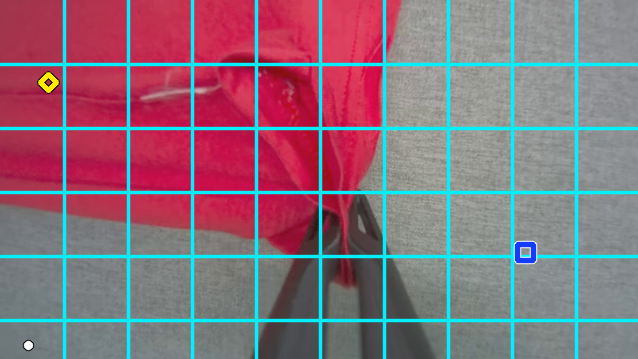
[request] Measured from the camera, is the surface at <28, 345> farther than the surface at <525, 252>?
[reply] yes
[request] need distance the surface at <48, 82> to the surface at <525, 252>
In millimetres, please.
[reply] approx. 220 millimetres
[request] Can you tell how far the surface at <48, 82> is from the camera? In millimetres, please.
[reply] approx. 125 millimetres
